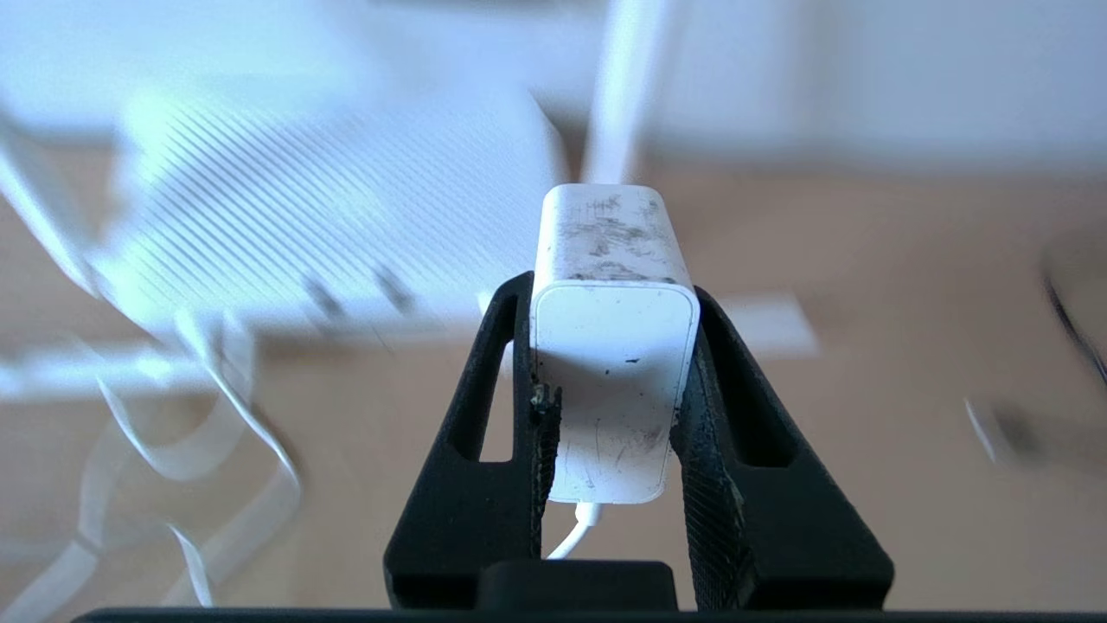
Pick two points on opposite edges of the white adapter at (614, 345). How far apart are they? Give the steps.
Real span ~ 2.9 cm
Opposite edges: (531, 343), (693, 347)
Span in the image = sqrt((693 - 531)**2 + (347 - 343)**2) = 162 px
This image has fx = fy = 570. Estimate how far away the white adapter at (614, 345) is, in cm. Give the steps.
Distance from the camera = focal length * real span / span in the image = 570 * 2.9 / 162 = 10.2 cm
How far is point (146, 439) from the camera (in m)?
0.249
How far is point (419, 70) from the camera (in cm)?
28.4
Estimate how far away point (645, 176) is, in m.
0.329
